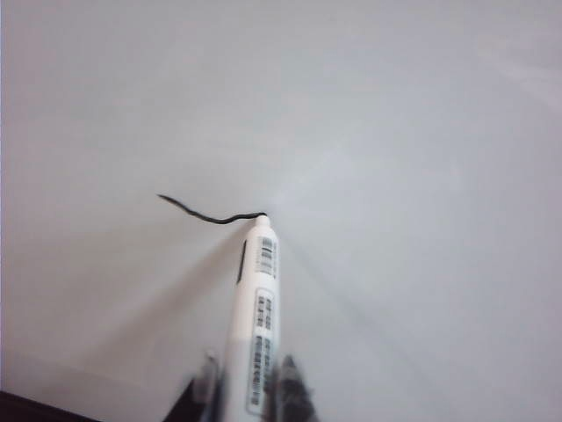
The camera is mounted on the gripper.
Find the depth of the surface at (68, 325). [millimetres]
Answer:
About 251 mm
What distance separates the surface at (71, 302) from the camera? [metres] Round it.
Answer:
About 0.25 m
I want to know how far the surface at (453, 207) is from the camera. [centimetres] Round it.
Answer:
About 26 cm
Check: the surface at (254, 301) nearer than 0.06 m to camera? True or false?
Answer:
False
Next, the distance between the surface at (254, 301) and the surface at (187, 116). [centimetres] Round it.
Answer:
About 19 cm
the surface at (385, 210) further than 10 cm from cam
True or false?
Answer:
True
